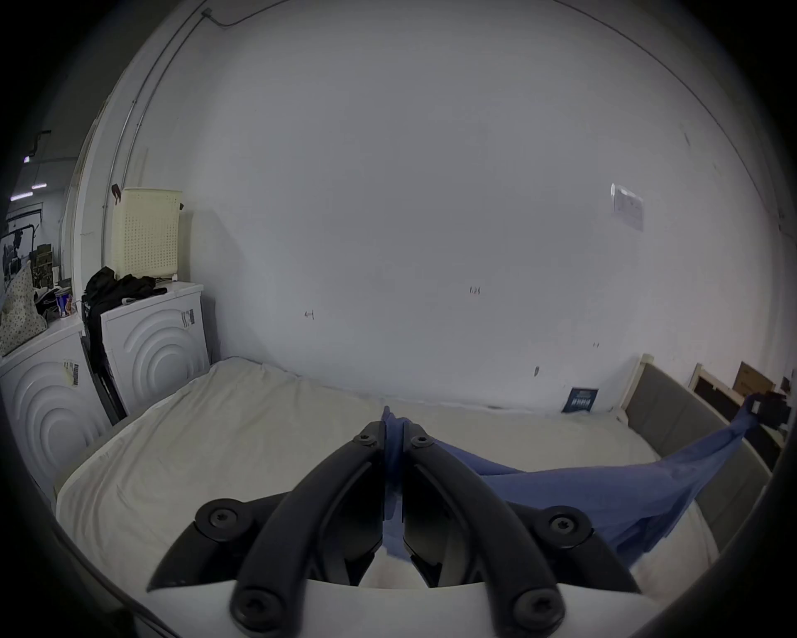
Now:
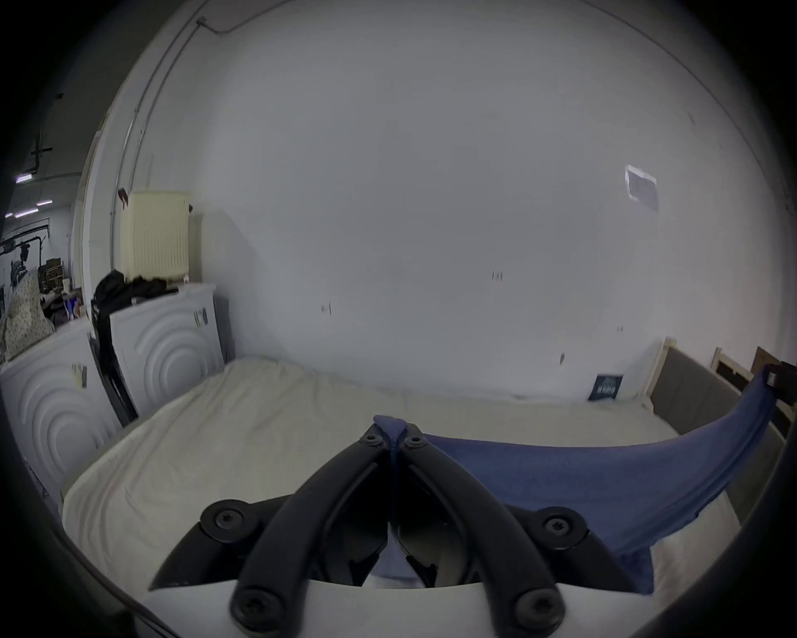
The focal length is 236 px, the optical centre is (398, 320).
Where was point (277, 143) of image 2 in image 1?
[268, 147]
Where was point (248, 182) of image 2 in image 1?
[239, 185]
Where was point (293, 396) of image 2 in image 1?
[276, 399]
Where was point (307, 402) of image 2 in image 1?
[288, 405]
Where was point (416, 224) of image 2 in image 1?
[399, 237]
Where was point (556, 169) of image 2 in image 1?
[541, 187]
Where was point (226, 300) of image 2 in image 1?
[213, 300]
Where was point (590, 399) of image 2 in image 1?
[564, 411]
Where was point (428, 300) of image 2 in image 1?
[407, 311]
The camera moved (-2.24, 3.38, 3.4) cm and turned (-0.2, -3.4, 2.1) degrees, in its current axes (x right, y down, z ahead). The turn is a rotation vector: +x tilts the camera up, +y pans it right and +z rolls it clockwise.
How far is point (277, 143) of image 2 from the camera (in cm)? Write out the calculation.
Same point in image 1: (268, 147)
Lens distortion: too large to triangulate
Estimated depth ≈ 78.6 cm
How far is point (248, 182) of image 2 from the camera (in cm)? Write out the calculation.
Same point in image 1: (239, 185)
Lens distortion: too large to triangulate
Estimated depth ≈ 86.3 cm
